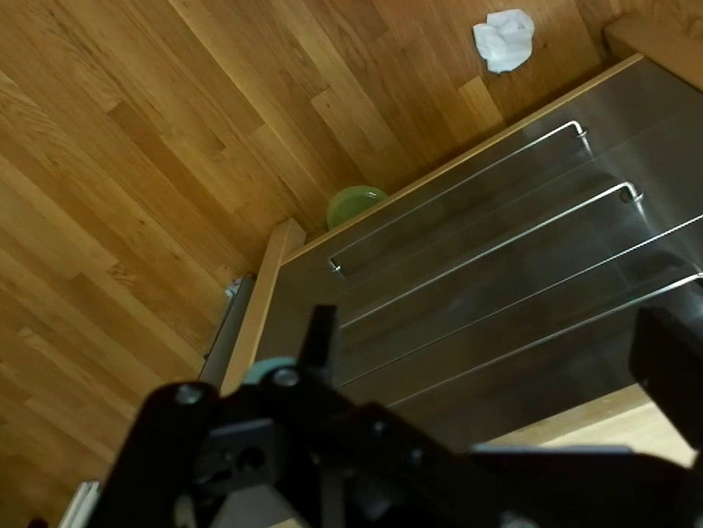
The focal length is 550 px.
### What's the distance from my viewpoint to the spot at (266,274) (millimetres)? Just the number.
1196

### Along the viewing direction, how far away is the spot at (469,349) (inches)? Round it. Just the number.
26

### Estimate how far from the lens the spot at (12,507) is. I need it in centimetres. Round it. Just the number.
214

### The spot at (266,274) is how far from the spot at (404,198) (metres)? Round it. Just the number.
0.35

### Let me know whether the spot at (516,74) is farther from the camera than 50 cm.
Yes.

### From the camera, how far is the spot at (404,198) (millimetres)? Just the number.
1075

